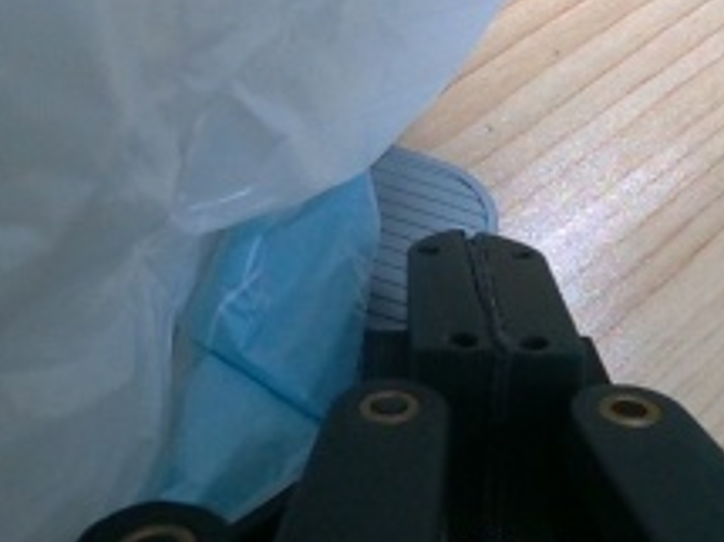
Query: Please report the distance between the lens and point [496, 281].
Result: Around 9.7 centimetres.
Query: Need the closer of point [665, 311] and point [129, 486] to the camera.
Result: Point [129, 486] is closer.
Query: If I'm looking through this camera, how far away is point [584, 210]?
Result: About 14.2 centimetres.
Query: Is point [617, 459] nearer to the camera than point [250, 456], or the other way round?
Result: Point [617, 459] is nearer.
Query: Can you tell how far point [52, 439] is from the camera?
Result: 10.9 centimetres from the camera.
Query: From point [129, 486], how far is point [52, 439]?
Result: Best guess: 1.3 centimetres.
